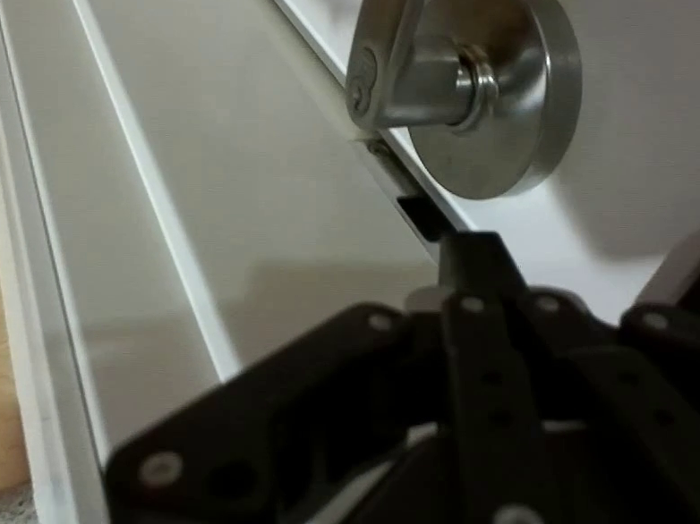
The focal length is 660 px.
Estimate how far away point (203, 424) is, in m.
0.093
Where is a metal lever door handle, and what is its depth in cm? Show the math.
Location: (465, 57)
Edges: (359, 13), (580, 66)
Size in pixels = √((580 - 359)² + (66 - 13)²) = 227 px
Physical size ≈ 7.9 cm
Depth = focal length × physical size / size in pixels = 660 × 7.9 / 227 = 23.0 cm
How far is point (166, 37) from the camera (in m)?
0.353
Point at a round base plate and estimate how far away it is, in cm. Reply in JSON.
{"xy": [493, 11], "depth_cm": 24.2}
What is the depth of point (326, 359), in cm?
10.9
